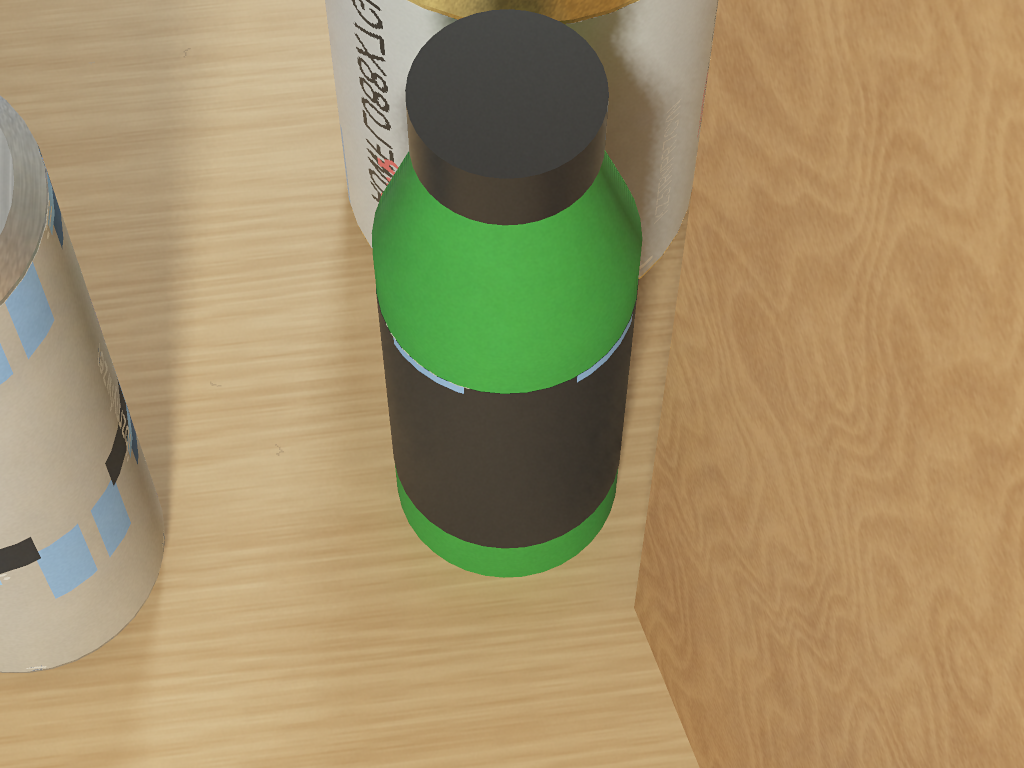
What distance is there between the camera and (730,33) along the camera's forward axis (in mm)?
261

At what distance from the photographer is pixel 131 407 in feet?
1.493

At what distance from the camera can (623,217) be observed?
355 millimetres

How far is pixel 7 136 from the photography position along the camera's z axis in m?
0.326

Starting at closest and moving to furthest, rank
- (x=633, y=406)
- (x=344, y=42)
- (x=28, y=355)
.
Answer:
(x=28, y=355)
(x=344, y=42)
(x=633, y=406)

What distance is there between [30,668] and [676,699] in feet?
0.402

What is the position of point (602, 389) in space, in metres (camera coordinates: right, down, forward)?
(0.015, 0.001, 0.381)

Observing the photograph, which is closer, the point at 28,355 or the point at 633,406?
the point at 28,355

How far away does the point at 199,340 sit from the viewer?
18.20 inches

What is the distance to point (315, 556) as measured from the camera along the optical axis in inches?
17.33

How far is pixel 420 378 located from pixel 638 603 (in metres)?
0.081

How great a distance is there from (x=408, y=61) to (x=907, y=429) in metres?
0.169

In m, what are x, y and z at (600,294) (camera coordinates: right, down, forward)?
(0.014, -0.014, 0.354)

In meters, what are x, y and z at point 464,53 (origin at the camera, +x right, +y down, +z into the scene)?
(-0.007, -0.049, 0.331)

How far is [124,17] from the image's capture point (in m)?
0.499

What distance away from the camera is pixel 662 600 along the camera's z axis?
406 mm

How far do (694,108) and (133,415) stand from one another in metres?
0.130

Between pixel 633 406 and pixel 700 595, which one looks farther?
pixel 633 406

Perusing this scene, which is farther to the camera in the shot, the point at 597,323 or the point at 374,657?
the point at 374,657

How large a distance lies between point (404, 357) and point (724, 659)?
0.240 ft

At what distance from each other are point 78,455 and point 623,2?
0.117 meters

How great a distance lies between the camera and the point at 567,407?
1.236 ft

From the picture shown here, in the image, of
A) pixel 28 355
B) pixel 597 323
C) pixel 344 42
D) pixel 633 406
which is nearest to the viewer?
pixel 28 355
